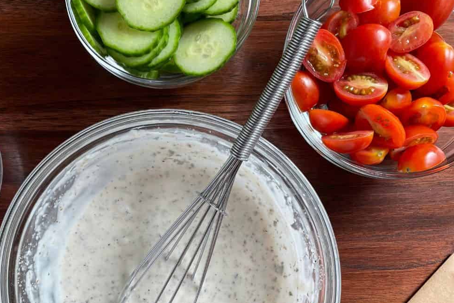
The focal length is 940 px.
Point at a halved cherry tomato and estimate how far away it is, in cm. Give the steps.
Pixel: (326, 57)
Opposite edges: (324, 30), (328, 82)
Size in the image = √((328 - 324)² + (82 - 30)²) = 52 px
True size ≈ 2.9 cm
Distance from the camera = focal length × true size / size in the image = 940 × 2.9 / 52 = 52.4 cm
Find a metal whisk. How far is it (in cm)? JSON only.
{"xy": [217, 194], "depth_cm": 53.2}
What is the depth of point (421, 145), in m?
0.52
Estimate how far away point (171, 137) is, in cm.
55.5
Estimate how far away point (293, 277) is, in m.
0.56
